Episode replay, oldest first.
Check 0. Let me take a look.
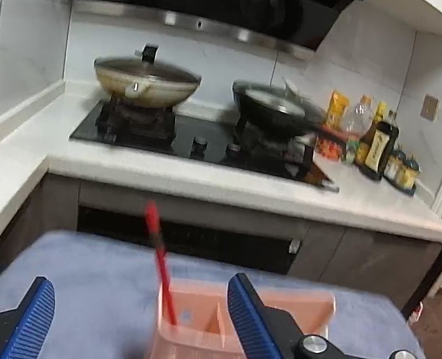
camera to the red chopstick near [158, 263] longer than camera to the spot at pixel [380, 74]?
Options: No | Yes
No
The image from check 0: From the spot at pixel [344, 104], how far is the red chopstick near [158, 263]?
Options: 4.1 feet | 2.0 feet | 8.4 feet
4.1 feet
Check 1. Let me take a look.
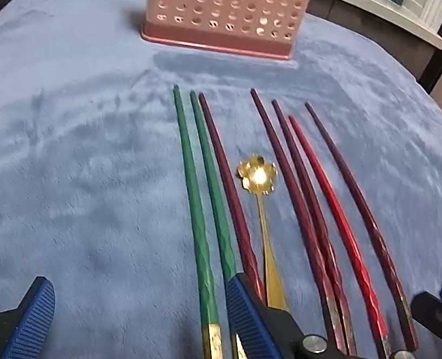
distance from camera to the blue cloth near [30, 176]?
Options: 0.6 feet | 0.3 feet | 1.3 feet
0.6 feet
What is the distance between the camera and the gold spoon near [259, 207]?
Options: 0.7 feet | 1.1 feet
0.7 feet
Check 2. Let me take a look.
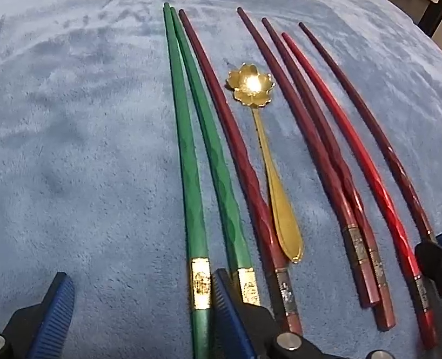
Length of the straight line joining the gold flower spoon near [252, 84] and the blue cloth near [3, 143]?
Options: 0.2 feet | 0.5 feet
0.5 feet
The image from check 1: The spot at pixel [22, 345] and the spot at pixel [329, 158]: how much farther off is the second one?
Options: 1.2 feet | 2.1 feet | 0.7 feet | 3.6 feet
0.7 feet
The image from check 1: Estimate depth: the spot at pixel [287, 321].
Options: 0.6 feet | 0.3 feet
0.3 feet
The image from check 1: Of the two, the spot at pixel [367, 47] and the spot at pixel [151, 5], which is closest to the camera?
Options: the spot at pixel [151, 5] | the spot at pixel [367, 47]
the spot at pixel [151, 5]
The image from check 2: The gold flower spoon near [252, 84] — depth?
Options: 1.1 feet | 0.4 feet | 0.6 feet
0.6 feet
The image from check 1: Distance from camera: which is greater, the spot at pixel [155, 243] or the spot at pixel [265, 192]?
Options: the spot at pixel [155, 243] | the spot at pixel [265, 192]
the spot at pixel [265, 192]
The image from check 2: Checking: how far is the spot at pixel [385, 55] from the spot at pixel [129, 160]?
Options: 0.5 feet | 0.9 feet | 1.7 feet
0.9 feet
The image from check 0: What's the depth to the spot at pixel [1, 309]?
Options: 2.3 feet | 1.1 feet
1.1 feet
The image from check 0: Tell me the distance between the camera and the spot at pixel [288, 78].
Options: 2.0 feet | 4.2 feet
4.2 feet
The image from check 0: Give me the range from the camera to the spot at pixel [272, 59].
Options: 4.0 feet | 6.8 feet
4.0 feet
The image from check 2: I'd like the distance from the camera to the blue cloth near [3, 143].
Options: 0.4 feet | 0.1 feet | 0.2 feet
0.4 feet
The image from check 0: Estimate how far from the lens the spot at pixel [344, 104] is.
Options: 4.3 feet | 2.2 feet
4.3 feet
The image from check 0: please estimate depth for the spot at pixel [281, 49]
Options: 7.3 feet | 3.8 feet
3.8 feet
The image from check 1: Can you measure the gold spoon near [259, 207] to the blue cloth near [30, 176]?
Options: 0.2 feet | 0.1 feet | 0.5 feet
0.5 feet
